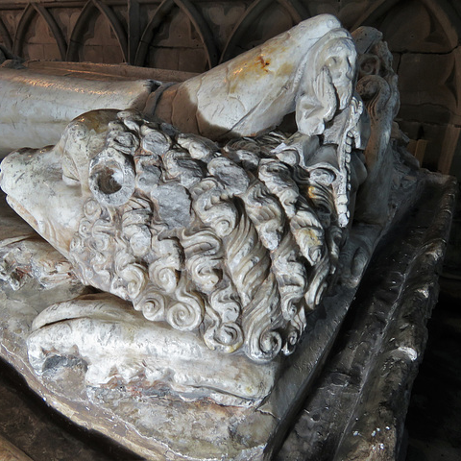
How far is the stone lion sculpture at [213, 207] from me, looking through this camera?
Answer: Roughly 21 in.
